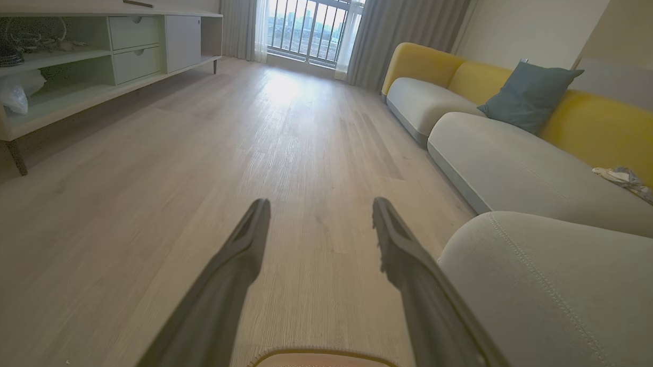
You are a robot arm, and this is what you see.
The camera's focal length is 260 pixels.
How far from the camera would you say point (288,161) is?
Roughly 1.30 metres.
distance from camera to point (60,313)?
Roughly 0.54 metres.
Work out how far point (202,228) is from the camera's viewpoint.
Roughly 0.82 metres.
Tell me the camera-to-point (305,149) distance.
Roughly 1.46 metres.
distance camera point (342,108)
Roughly 2.34 metres.
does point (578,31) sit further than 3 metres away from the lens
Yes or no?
No.
